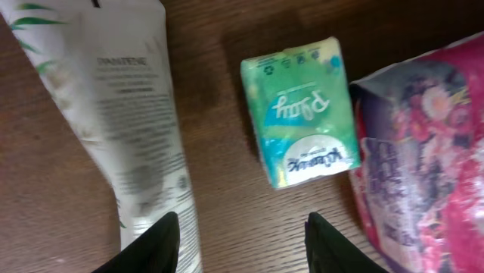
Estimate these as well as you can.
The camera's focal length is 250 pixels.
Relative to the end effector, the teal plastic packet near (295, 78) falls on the right.
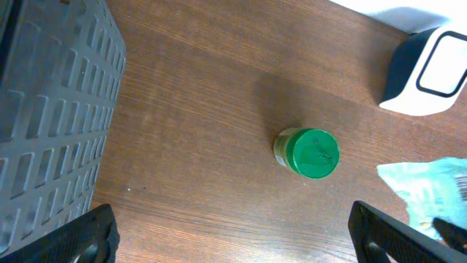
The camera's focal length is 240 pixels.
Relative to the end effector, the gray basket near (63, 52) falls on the left.
